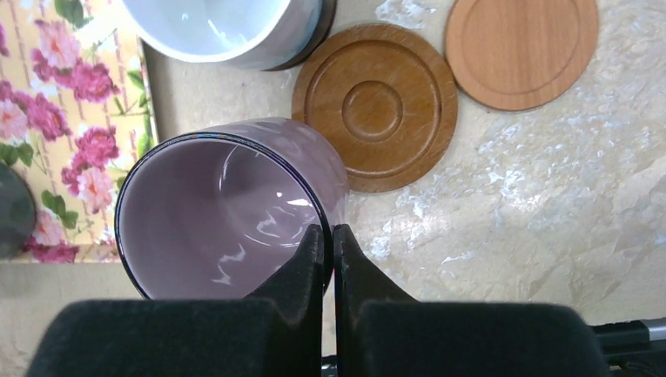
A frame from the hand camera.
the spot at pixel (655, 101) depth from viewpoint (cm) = 23.7
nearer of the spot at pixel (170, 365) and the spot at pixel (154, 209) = spot at pixel (170, 365)
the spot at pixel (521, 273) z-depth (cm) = 27.5
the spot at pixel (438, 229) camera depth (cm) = 27.6
